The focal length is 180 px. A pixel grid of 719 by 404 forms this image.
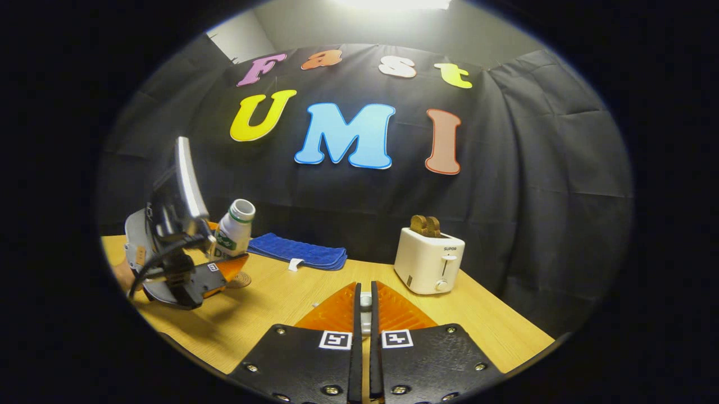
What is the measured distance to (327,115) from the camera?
614mm

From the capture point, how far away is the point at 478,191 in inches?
22.76

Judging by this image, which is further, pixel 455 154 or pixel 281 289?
pixel 455 154

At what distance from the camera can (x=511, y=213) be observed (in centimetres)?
46.5

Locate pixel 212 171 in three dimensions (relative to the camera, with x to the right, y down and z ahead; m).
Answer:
(-0.722, -0.190, 0.631)

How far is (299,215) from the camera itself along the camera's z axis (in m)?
0.635

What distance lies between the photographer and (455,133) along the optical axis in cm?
59.8

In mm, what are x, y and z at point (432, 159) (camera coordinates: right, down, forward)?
(265, -198, 603)

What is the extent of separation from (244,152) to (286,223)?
1.315 ft

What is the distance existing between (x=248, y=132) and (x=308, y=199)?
0.449 metres

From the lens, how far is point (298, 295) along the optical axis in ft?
1.058

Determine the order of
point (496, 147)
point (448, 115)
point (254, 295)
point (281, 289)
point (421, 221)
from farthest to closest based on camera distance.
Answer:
1. point (448, 115)
2. point (496, 147)
3. point (421, 221)
4. point (281, 289)
5. point (254, 295)

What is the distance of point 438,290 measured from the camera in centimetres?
35.2

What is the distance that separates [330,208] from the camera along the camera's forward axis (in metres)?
0.624

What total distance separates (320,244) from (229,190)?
0.495 m

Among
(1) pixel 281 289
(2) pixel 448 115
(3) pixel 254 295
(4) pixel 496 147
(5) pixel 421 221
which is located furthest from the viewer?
(2) pixel 448 115

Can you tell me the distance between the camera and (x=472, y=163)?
0.592 metres

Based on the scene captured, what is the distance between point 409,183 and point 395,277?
1.173 feet

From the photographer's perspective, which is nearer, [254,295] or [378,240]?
[254,295]

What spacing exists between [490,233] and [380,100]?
0.724 m

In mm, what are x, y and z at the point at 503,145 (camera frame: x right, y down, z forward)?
(579, -283, 514)

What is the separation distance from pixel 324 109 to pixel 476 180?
681 millimetres

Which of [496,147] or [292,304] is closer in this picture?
[292,304]
